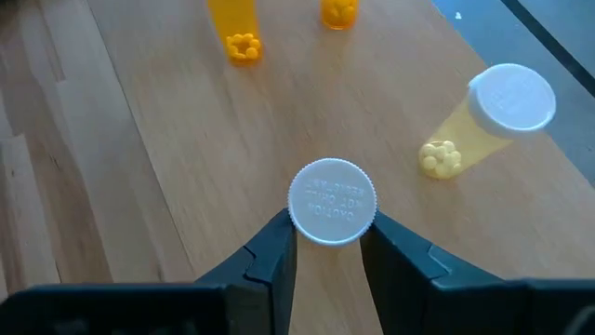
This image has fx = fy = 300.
### Answer true or false: the yellow bottle at 488,118 is to the right of the white-capped bottle at 332,201.
true

### In a mirrored copy of this image, which would be further right, the yellow bottle at 488,118 or the white-capped bottle at 332,201?
the white-capped bottle

